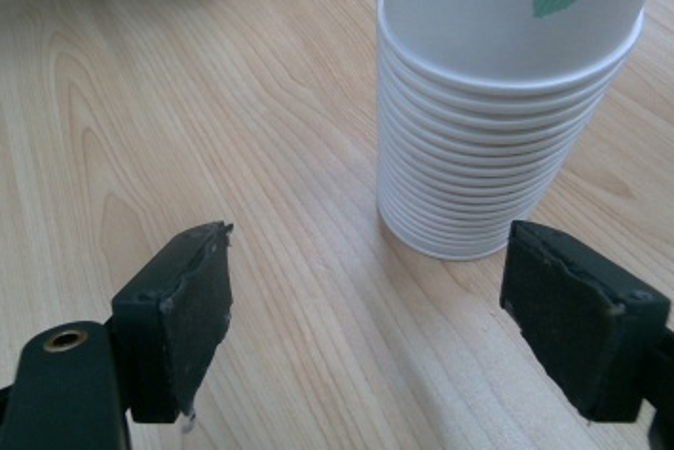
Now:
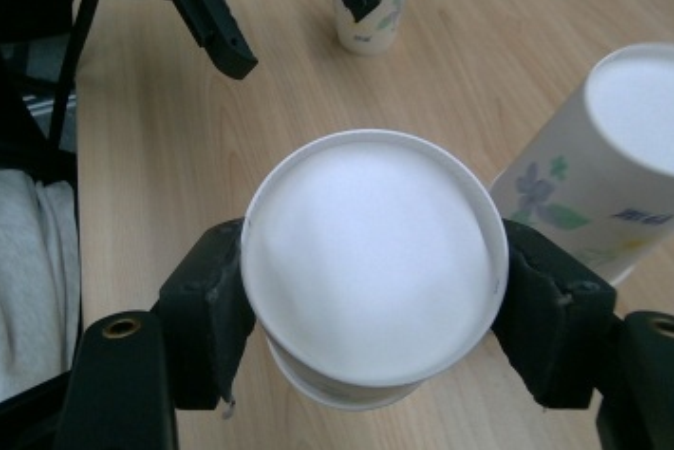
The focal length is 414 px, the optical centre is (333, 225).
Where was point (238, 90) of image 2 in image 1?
[89, 58]
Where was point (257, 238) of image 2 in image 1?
moved
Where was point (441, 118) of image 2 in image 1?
[341, 36]
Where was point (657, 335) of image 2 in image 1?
on the gripper
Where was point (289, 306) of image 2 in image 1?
moved
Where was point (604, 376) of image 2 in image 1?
on the gripper
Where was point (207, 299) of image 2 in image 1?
on the gripper
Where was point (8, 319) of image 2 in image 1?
out of view
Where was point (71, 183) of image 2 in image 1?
out of view
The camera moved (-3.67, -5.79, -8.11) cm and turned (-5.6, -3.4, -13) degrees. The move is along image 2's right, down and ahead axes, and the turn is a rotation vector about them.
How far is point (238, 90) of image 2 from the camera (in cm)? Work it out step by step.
Match in image 1: (89, 58)
Lens distortion: small
With the camera's turn undone = (89, 58) rotated by (5.6, 3.4, 13) degrees = (158, -35)
Shift in y = -35 - 90 = -125 px
Pixels from centre = -35 - 225 = -260 px
Depth = (focal length * move down - pixels from centre * move ahead) / shift = (414 * (-5.79) - (-260) * (-8.11)) / (-125) = (-2397.06 - 2108.6) / (-125) = -4505.66 / (-125) = 36.0 cm
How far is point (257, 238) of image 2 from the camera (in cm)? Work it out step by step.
Match in image 1: it moved, so can't triangulate
Depth ~ 9.1 cm
